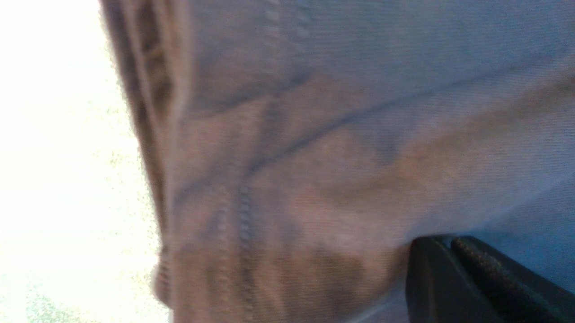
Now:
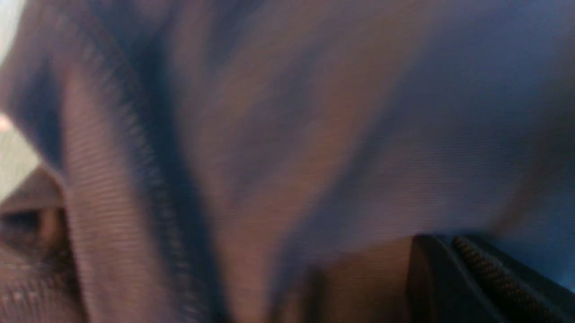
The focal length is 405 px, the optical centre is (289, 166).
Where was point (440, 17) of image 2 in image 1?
out of view
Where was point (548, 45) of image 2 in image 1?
out of view
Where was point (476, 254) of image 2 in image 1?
on the gripper
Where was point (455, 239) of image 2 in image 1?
on the gripper
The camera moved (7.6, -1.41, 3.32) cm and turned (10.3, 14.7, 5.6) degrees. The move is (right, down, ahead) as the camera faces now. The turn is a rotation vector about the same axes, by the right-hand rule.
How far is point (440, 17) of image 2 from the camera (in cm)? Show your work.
Match in image 1: out of view, so can't triangulate
Depth by eye ~ 11.8 cm
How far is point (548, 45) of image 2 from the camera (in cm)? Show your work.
Match in image 1: out of view, so can't triangulate
Depth by eye ~ 12.0 cm
